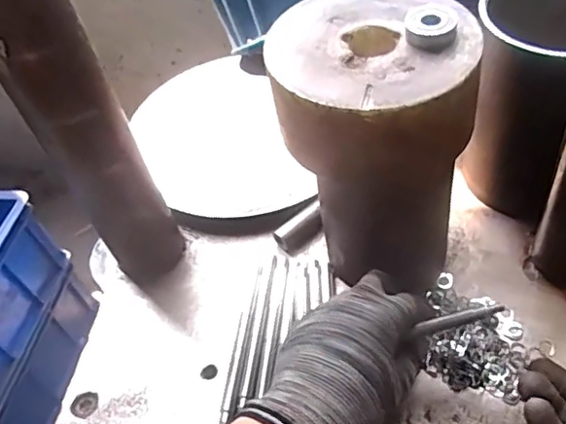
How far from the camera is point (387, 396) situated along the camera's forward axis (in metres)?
0.387

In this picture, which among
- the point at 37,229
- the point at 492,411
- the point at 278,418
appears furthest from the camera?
the point at 37,229

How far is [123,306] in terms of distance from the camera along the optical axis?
0.555m

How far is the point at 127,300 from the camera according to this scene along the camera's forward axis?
562mm

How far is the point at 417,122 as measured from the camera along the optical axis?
361 mm

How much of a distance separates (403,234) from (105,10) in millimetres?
793

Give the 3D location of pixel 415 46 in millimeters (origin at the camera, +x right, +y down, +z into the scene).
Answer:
(91, -111, 393)

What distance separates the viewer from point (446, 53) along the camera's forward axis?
1.249 feet

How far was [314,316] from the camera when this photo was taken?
417 millimetres

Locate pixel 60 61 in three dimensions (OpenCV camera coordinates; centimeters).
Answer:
(-14.1, -9.6, 42.0)

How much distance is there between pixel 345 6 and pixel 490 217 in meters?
0.254

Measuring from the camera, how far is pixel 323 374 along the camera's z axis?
38.3cm

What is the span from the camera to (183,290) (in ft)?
1.864

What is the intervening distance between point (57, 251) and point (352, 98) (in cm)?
74.1

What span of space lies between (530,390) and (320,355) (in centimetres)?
14.0

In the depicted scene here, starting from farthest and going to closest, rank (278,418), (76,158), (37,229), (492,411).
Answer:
(37,229) > (76,158) > (492,411) > (278,418)

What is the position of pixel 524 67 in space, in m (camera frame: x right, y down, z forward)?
(0.203, -0.120, 0.473)

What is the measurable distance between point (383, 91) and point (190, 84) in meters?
0.402

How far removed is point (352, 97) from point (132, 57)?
0.838m

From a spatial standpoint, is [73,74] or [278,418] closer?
[278,418]

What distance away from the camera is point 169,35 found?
1.085 metres

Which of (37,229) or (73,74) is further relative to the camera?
(37,229)
